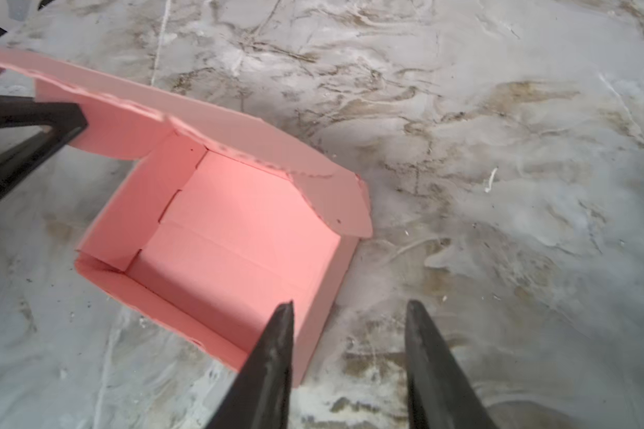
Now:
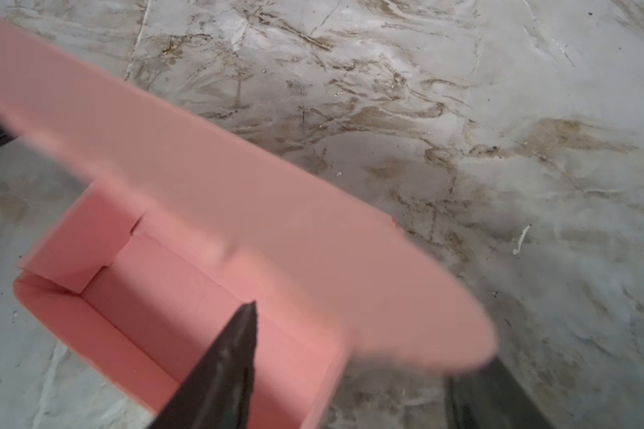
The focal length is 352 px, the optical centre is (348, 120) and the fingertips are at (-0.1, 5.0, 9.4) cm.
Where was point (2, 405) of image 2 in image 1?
[70, 387]
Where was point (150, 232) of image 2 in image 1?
[175, 219]
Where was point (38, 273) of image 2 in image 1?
[92, 255]
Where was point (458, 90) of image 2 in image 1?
[426, 74]
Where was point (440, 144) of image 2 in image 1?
[416, 118]
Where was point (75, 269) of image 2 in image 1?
[118, 255]
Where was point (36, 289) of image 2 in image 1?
[92, 267]
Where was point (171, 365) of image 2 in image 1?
[210, 323]
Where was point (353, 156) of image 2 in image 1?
[344, 140]
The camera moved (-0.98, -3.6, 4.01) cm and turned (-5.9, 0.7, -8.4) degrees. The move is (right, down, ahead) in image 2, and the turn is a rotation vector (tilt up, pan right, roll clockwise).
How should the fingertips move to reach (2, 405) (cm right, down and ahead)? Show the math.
In image 1: (70, 387)
Lens distortion: small
Corrected for the turn = (70, 387) rotated by (5.9, -0.7, 8.4) degrees = (49, 296)
Parallax in y = 296 - 405 = -109 px
Pixels from centre = 296 - 120 = 176 px
Depth = (focal length * move down - pixels from centre * move ahead) / parallax = (352 * (-3.6) - 176 * 4.01) / (-109) = (-1267.2 - 705.76) / (-109) = -1972.96 / (-109) = 18.1 cm
Right of the camera ≈ -17.8 cm
Down from the camera ≈ 13.8 cm
Offset = (right, down, depth) - fingertips = (-17.8, 13.8, 18.1) - (-0.1, 5.0, 9.4) = (-17.7, 8.8, 8.7) cm
Between the fingers? no
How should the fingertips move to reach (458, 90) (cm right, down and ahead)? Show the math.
In image 1: (426, 74)
Lens distortion: small
Corrected for the turn = (426, 74) rotated by (5.9, -0.7, 8.4) degrees = (431, 49)
Parallax in y = 49 - 90 = -41 px
Pixels from centre = 49 - 120 = -71 px
Depth = (focal length * move down - pixels from centre * move ahead) / parallax = (352 * (-3.6) - (-71) * 4.01) / (-41) = (-1267.2 - (-284.71)) / (-41) = -982.49 / (-41) = 24.0 cm
Right of the camera = (x - centre x) * depth / focal length = (458 - 348) * 24.0 / 352 = 7.5 cm
Down from the camera = (y - centre y) * depth / focal length = (90 - 120) * 24.0 / 352 = -2.0 cm
Offset = (right, down, depth) - fingertips = (7.5, -2.0, 24.0) - (-0.1, 5.0, 9.4) = (7.6, -7.0, 14.6) cm
Between the fingers? no
